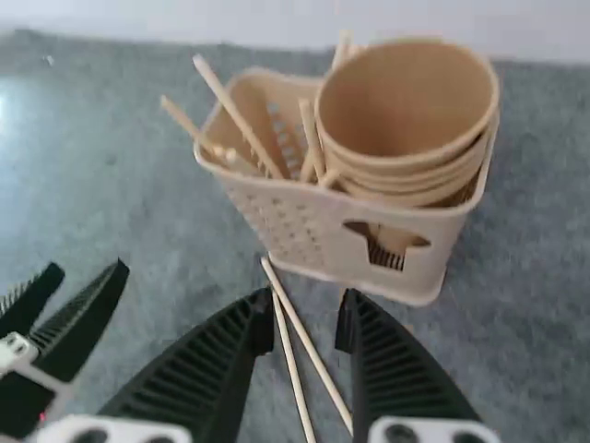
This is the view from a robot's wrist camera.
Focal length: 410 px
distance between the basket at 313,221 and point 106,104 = 0.43 m
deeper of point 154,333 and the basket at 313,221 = point 154,333
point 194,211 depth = 0.41 m
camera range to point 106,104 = 0.55 m
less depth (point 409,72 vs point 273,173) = point 409,72
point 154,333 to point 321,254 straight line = 0.16 m
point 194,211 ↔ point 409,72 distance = 0.26 m
